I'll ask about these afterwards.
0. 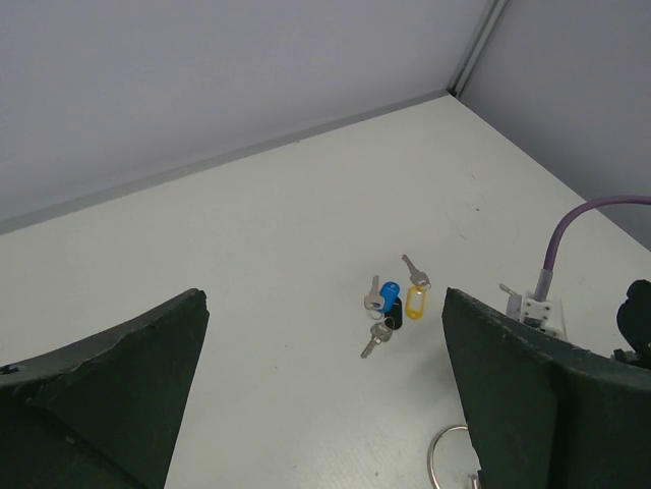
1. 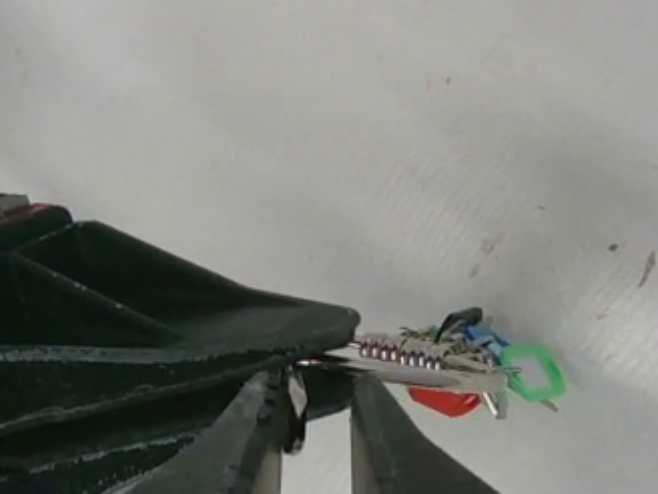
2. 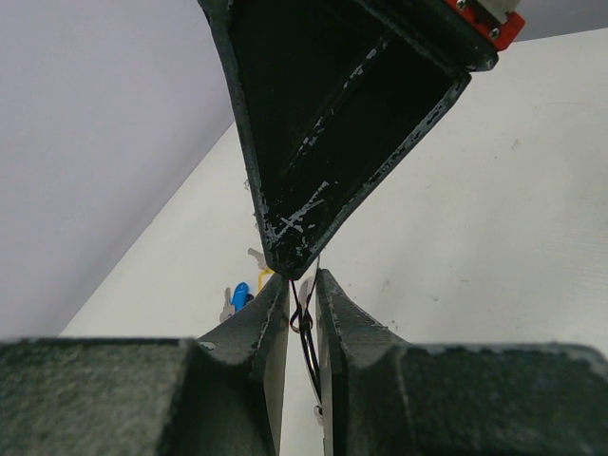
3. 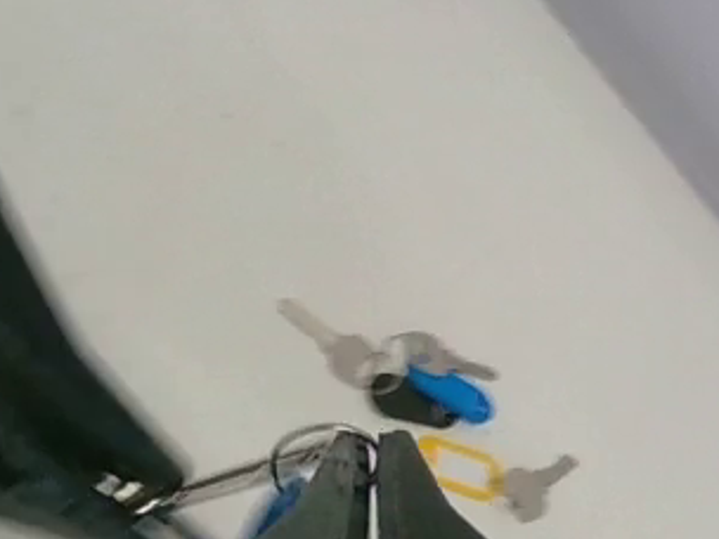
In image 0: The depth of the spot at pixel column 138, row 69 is 45.0 centimeters.
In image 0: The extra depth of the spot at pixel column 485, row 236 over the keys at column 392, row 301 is 11.0 centimeters.
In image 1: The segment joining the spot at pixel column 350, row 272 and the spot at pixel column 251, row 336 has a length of 22.6 centimeters.
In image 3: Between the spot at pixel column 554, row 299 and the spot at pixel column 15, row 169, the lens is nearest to the spot at pixel column 15, row 169.
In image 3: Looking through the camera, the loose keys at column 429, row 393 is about 41.9 centimeters away.
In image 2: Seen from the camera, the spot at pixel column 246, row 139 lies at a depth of 10.5 centimeters.
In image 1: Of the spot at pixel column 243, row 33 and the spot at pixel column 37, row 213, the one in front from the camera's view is the spot at pixel column 37, row 213.
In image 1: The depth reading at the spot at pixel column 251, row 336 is 15.9 centimeters.
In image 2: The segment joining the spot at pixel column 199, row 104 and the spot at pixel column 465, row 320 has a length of 62.8 centimeters.
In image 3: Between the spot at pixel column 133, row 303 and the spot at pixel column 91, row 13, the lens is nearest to the spot at pixel column 133, row 303.
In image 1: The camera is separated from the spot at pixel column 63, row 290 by 17.0 centimeters.
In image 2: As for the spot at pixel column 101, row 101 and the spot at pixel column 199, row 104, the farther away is the spot at pixel column 199, row 104.
